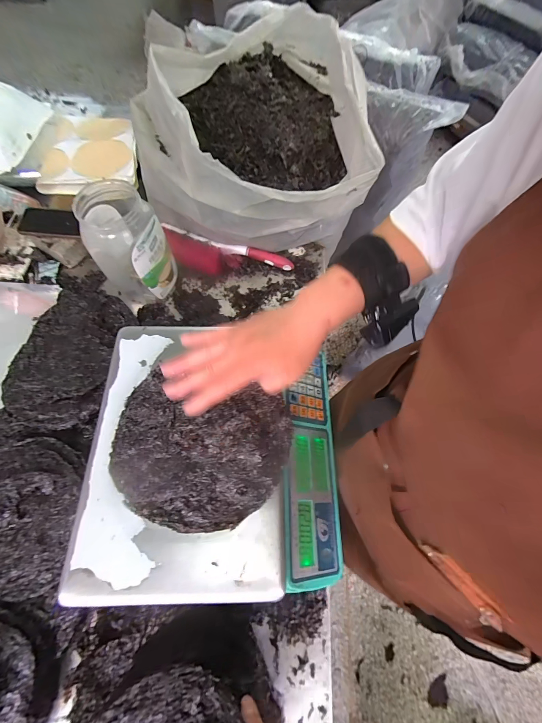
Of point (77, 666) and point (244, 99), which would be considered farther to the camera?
point (244, 99)

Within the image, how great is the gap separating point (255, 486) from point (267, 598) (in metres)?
0.108

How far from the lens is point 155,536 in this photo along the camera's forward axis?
1.064 feet

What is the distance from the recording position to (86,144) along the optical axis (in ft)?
2.770

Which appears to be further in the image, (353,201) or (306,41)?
(306,41)

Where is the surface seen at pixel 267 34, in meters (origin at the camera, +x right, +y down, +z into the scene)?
(-0.010, -0.873, 0.801)

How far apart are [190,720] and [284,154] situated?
3.119 ft

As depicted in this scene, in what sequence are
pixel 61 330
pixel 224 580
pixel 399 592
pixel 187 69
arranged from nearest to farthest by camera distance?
pixel 224 580
pixel 399 592
pixel 61 330
pixel 187 69

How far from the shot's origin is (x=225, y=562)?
1.037 feet

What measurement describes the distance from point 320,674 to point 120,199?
868mm

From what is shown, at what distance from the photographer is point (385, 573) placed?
14.15 inches

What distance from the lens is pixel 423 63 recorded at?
851 millimetres

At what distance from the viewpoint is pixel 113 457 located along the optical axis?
1.108 ft

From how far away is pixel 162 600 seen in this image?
30.3cm

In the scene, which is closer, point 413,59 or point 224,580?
point 224,580

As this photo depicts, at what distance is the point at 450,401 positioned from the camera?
193 mm

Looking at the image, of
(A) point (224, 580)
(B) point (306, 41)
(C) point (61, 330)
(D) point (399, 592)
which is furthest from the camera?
(B) point (306, 41)

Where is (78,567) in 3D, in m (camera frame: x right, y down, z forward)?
(-0.198, 0.212, 0.309)

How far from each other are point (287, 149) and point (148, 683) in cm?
94.8

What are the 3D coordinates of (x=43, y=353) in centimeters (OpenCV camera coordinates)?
(-43.5, -1.5, 57.4)

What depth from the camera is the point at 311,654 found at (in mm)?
437

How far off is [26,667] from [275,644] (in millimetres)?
330

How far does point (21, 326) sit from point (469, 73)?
232.4 centimetres
